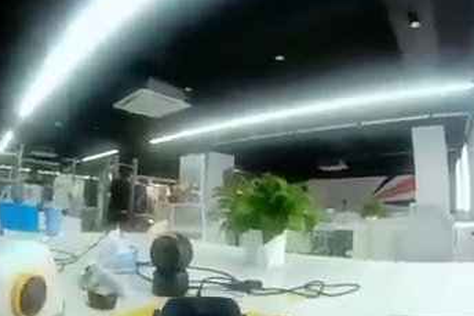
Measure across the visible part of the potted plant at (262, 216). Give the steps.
Physical size ≈ 27.0 cm
Opposite edges: (236, 235), (303, 187)
Size in pixels = √((303 − 236)² + (235 − 187)²) = 82 px
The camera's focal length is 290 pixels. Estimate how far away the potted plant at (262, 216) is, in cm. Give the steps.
Distance from the camera = focal length × physical size ÷ size in pixels = 290 × 27.0 ÷ 82 = 95.5 cm
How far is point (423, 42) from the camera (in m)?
2.38
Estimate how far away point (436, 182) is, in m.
4.20
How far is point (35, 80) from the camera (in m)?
3.50
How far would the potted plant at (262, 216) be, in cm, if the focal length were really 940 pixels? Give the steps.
Distance from the camera = focal length × physical size ÷ size in pixels = 940 × 27.0 ÷ 82 = 309.5 cm
